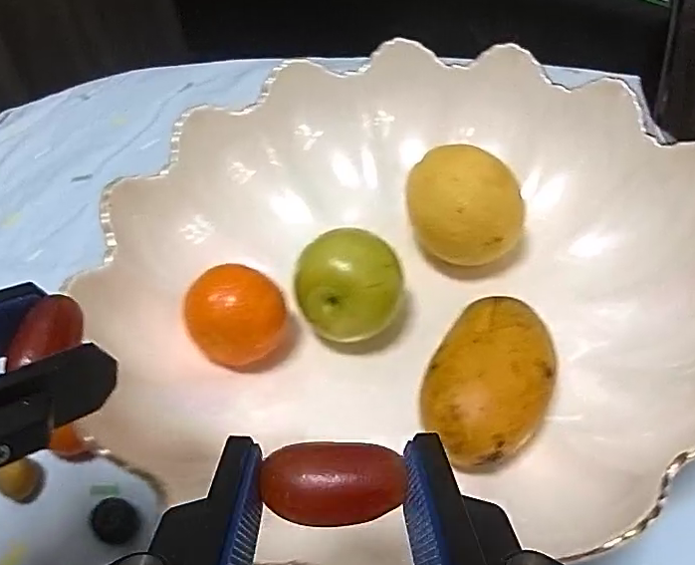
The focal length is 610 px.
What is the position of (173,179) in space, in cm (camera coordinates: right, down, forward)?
(-8.6, -5.1, 29.5)

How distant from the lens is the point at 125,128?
16.75 inches

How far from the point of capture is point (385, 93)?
0.328 meters

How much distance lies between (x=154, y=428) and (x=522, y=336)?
14.4cm

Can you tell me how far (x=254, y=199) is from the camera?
31.9 cm

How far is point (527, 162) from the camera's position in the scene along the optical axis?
12.17 inches

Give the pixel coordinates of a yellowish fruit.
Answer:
[19,478]

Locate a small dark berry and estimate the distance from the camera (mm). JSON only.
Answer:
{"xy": [114, 518], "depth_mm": 227}

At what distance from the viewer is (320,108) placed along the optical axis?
32.7 centimetres

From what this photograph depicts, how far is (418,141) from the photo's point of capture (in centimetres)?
32.9

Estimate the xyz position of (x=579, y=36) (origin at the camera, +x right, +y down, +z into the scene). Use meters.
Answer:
(0.190, -0.201, 0.448)

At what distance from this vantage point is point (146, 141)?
1.348 ft

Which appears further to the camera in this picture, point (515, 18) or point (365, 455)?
point (515, 18)

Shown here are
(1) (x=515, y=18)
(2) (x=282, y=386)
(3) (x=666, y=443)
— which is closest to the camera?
(3) (x=666, y=443)

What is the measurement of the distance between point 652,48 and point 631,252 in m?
0.249

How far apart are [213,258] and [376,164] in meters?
0.102

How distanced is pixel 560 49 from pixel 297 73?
0.264m

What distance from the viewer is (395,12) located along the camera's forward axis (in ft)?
1.783

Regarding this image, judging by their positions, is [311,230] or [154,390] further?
[311,230]
